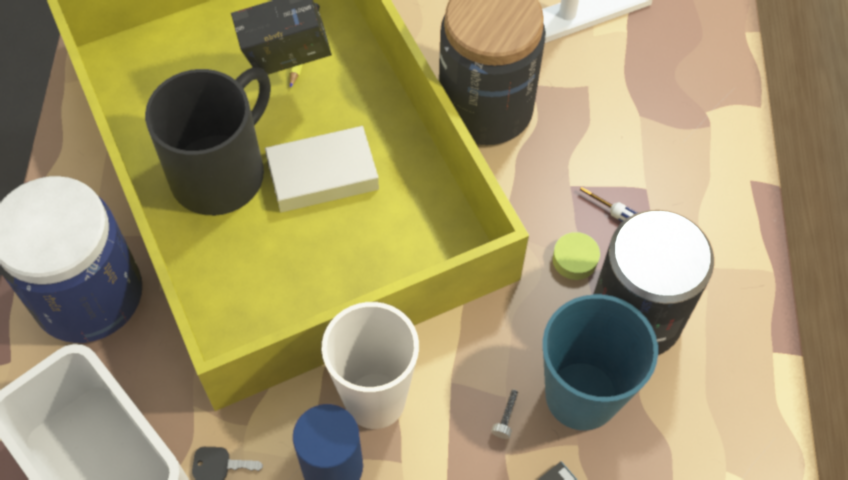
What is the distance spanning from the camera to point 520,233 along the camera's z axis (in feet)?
2.723

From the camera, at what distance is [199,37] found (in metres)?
1.004

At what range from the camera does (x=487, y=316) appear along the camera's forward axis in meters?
0.880

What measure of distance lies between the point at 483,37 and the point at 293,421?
32.4 centimetres

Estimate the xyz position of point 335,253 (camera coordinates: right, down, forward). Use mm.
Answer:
(-71, 11, 902)

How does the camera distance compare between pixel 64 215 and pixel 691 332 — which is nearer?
pixel 64 215

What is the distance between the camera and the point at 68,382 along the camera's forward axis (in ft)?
2.679

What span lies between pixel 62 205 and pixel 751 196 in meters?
0.549

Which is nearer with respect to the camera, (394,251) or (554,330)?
(554,330)

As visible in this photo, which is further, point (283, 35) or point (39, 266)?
point (283, 35)

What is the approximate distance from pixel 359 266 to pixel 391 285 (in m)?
0.093

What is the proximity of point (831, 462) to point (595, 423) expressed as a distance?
31.9cm

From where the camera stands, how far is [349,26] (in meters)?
1.012

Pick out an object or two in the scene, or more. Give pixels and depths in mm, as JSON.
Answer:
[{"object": "cup", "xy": [371, 360], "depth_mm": 834}, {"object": "jar", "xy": [492, 64], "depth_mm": 855}]

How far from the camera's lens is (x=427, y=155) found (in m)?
0.947

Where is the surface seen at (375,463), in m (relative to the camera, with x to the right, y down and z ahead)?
(-0.036, 0.165, 0.823)

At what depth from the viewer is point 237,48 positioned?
0.999m

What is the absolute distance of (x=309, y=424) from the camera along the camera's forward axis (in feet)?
2.497
